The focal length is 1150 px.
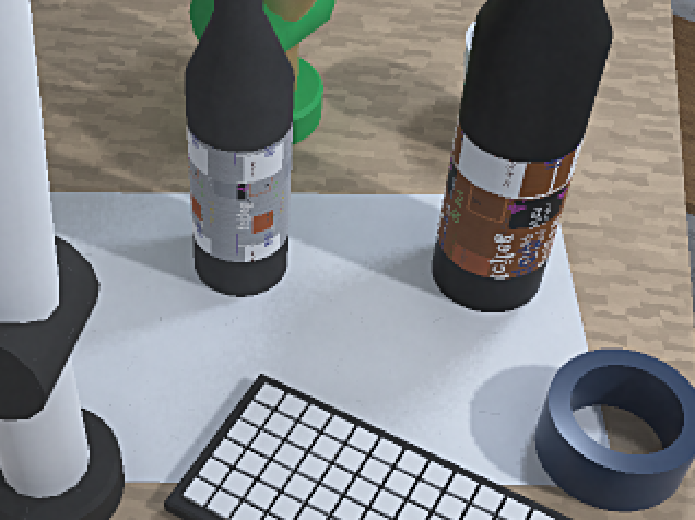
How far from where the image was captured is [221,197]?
2.742 feet

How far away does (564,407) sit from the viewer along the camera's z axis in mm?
797

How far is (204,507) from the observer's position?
0.760 meters

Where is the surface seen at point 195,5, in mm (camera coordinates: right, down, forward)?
(-126, -209, 965)

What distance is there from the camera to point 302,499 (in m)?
0.767

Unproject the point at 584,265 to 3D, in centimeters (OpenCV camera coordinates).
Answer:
(19.1, 0.6, 95.9)

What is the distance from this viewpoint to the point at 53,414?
0.678m

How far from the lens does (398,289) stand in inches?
36.51

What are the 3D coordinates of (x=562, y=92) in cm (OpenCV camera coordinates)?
(13.6, -10.6, 76.4)

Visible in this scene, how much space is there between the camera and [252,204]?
841 millimetres

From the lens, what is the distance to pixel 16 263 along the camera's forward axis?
1.884 ft

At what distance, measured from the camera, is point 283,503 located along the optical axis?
2.504 ft
